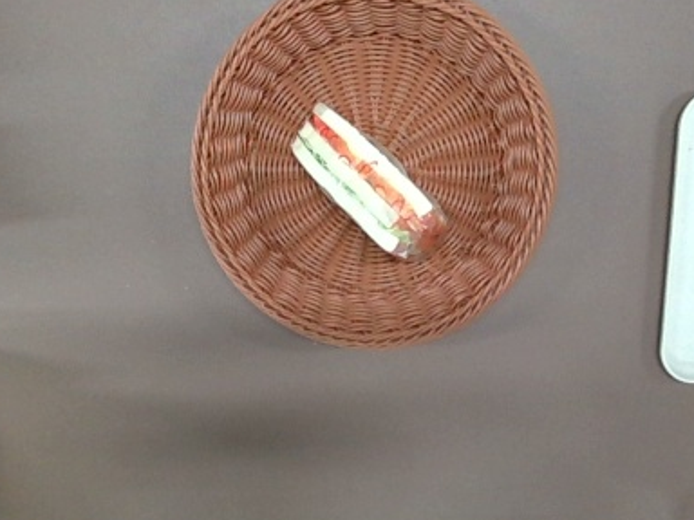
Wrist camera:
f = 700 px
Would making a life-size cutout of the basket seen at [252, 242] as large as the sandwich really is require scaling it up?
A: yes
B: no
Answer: B
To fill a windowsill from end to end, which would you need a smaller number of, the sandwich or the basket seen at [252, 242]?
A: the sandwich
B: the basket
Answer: B
